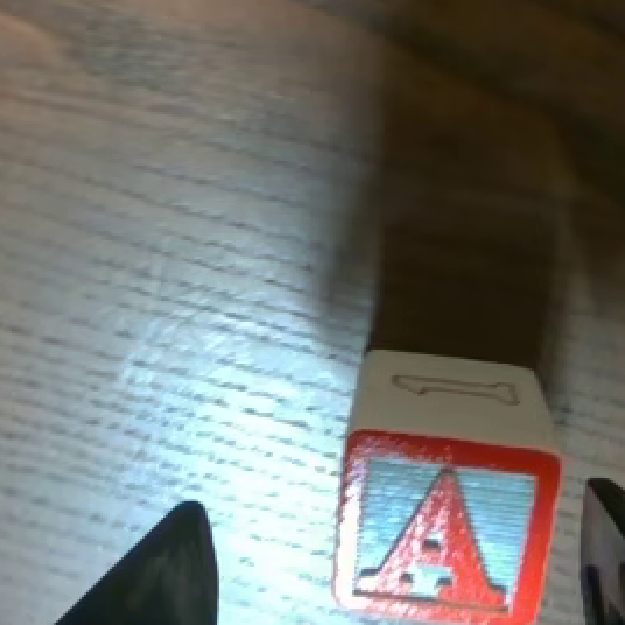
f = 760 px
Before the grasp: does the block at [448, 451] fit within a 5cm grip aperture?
yes
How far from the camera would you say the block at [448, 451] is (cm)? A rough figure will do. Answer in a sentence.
In this image, the depth of the block at [448, 451] is roughly 10cm.
